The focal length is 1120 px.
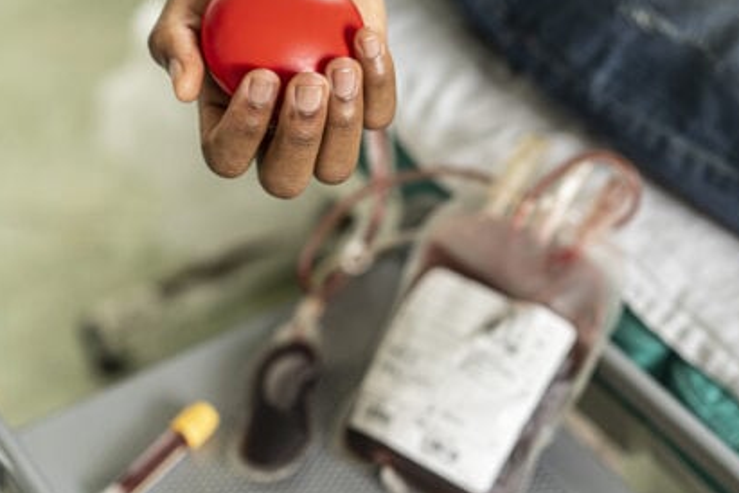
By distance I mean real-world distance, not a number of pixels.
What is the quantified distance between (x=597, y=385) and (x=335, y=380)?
19 cm

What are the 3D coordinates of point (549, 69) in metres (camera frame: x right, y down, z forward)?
(0.14, -0.13, 0.84)

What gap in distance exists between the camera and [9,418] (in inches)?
50.9

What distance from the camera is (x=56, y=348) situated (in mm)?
1359

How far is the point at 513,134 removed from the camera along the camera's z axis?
875 millimetres

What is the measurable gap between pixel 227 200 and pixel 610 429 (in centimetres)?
63

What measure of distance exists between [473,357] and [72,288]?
808 mm

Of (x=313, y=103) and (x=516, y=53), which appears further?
(x=516, y=53)

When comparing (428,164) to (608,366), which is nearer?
(608,366)

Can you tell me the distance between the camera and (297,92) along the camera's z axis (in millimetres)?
482

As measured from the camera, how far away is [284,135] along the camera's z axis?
0.50 meters

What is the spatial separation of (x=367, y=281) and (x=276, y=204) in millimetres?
462

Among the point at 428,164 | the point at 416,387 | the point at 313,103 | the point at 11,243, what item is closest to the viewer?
the point at 313,103

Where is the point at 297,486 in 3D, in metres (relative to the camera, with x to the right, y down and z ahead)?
(-0.05, 0.16, 0.77)

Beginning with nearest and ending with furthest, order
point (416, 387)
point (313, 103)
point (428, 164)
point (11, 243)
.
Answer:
point (313, 103) → point (416, 387) → point (428, 164) → point (11, 243)

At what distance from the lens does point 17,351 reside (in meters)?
1.35

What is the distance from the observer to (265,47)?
51 cm

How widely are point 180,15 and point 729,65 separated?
393 mm

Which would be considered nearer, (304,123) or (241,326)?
(304,123)

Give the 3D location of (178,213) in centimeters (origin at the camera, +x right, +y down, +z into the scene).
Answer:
(-23, -4, 135)

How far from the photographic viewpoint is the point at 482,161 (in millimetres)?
865

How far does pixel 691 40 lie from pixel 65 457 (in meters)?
0.51

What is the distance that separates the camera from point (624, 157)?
32.8 inches
